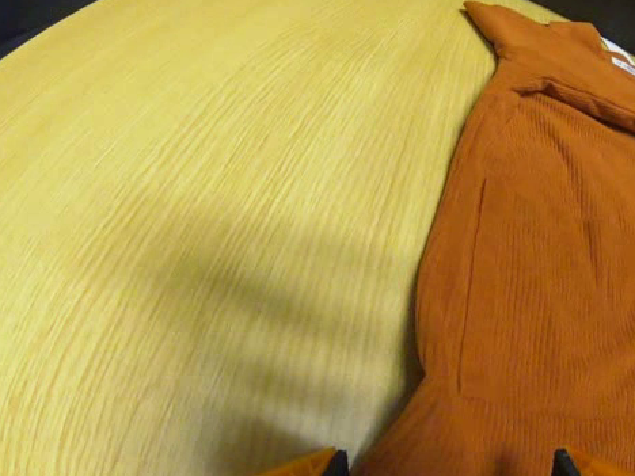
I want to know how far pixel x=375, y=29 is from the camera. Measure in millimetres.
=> 309 mm
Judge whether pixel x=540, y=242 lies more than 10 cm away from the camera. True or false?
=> true
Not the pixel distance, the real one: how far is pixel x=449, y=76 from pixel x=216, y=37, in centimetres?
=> 16.8 cm
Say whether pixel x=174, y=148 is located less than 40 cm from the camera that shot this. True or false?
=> true
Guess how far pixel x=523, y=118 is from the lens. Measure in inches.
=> 10.1 in
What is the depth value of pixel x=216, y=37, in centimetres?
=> 26.7 cm
